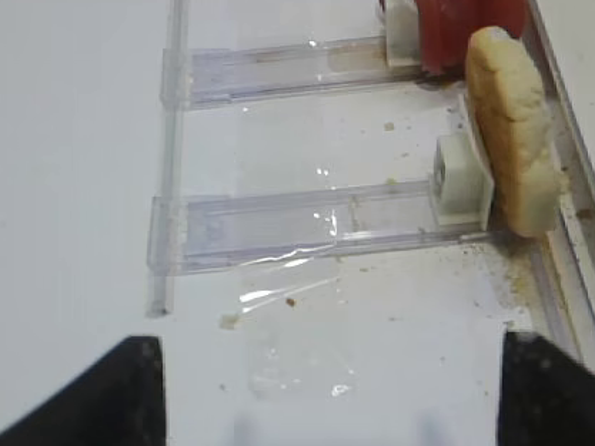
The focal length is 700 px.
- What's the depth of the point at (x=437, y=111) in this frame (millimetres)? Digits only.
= 357
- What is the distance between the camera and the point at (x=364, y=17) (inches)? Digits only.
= 15.8
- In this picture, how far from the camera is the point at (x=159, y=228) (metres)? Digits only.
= 0.334
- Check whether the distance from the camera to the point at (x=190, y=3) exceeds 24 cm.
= Yes.
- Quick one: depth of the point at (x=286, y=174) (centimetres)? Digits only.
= 34.5
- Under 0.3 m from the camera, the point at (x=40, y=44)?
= No.
